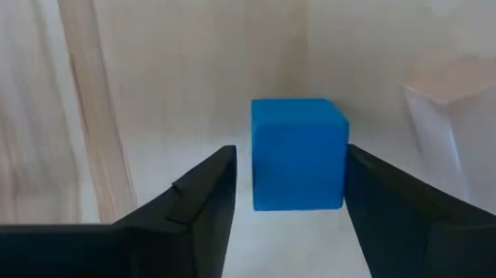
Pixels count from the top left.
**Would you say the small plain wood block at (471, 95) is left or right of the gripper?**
right

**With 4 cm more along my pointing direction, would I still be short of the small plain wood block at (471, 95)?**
no

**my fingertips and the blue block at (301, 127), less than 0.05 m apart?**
yes

